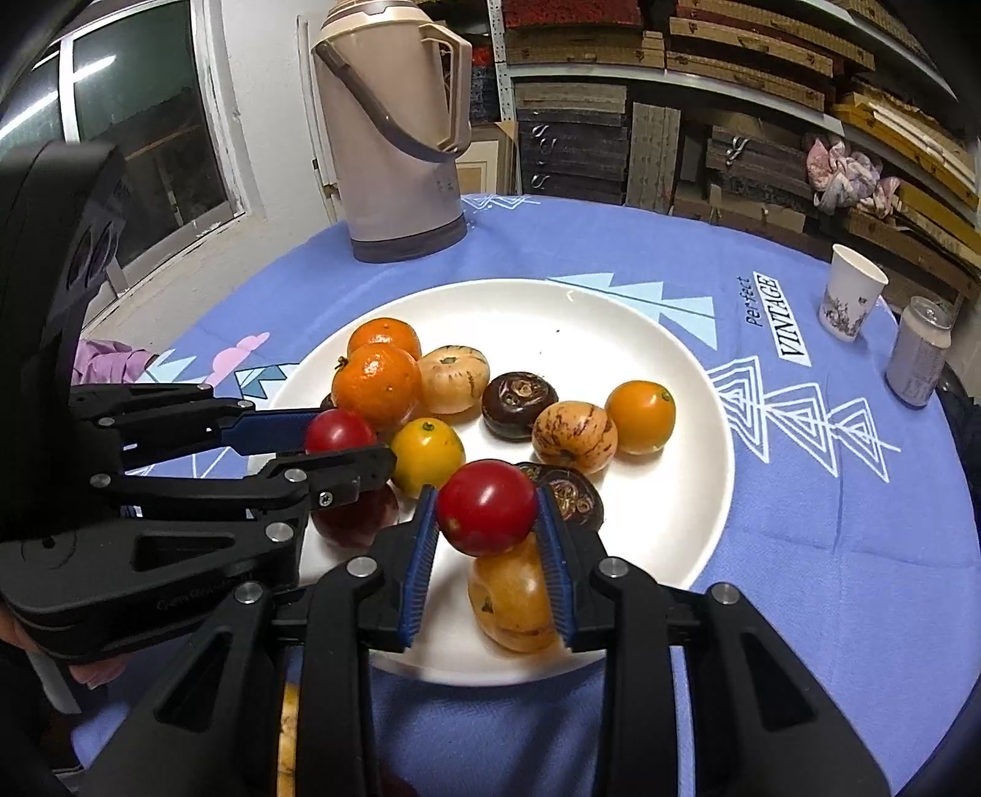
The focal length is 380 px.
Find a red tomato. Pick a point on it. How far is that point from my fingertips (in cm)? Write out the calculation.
Where the fingertips would meet: at (487, 508), depth ≈ 12.9 cm
Red tomato: at (485, 507), depth ≈ 10.2 cm
Ahead = object depth − fingertip depth = 10.2 − 12.9 = -2.7 cm
Right of the fingertips ≈ -0.1 cm
Down from the fingertips ≈ -0.8 cm
Distance = √(ahead² + right² + down²) = √((-2.7)² + (-0.1)² + (-0.8)²) = 2.8 cm
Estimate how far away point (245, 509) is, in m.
0.084
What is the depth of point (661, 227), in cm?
43.7
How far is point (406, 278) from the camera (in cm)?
38.2
